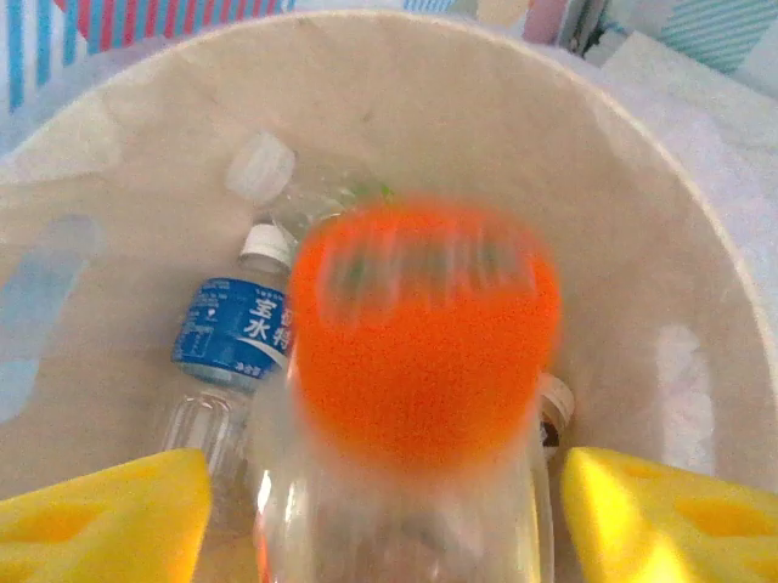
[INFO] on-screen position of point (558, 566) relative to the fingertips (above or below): below
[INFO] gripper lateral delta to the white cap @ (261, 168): left by 6.0 centimeters
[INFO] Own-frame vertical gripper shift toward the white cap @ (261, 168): up
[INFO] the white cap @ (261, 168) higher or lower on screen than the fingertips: higher
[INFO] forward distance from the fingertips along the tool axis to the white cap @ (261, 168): 17.1 centimeters
